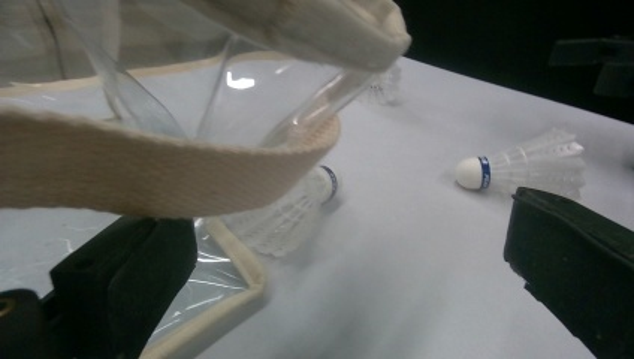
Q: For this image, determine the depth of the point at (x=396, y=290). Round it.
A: 7 inches
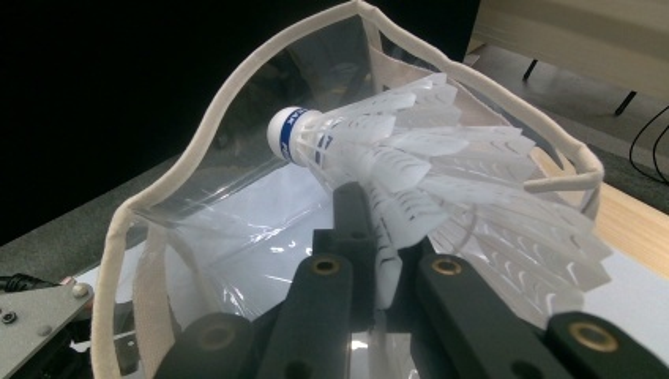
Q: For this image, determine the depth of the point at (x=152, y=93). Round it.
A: 34 inches
